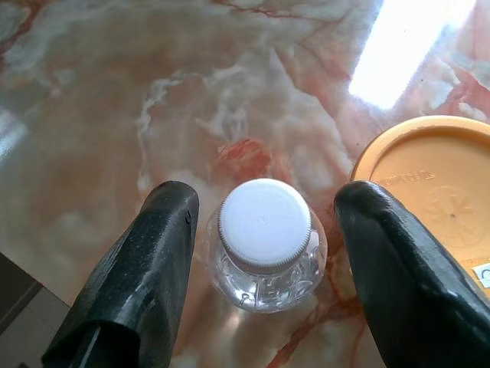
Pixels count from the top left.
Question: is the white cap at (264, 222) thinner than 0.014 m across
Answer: No

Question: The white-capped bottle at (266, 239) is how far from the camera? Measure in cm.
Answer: Roughly 9 cm

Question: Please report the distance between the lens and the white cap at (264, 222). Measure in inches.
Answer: Roughly 4 in

